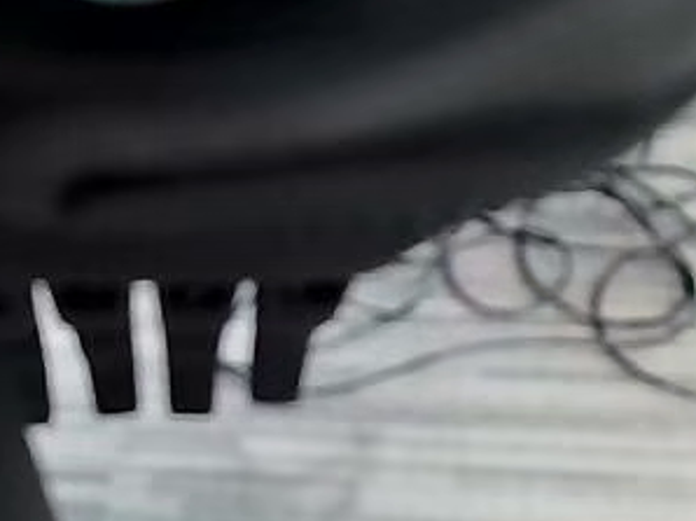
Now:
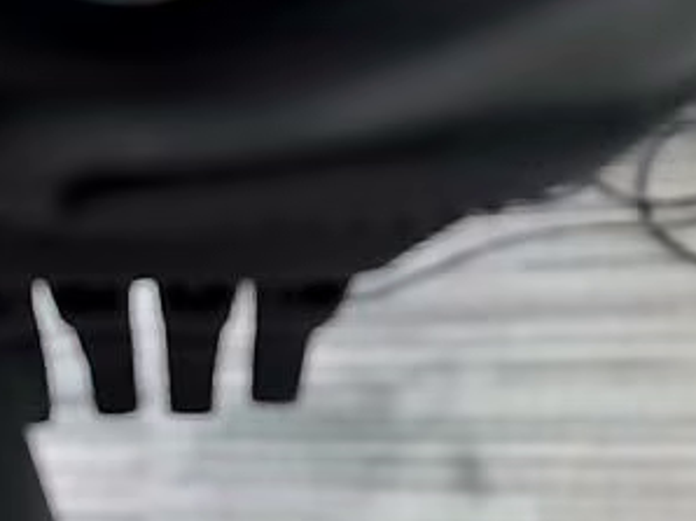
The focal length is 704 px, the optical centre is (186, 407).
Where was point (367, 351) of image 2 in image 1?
[330, 446]
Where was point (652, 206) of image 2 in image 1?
[606, 326]
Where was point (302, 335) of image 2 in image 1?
on the gripper
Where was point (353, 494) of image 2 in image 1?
out of view
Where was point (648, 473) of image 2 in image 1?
out of view
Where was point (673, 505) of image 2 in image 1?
out of view
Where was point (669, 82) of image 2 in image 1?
on the gripper
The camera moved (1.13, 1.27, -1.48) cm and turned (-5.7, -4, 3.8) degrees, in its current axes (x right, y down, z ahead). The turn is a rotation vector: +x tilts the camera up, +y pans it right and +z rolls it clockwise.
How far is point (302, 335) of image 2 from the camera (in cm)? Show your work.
In image 1: it moves with the camera, so can't triangulate
Depth by eye ≈ 12.7 cm
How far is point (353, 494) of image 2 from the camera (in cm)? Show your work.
In image 1: out of view, so can't triangulate
Depth by eye ≈ 61.2 cm
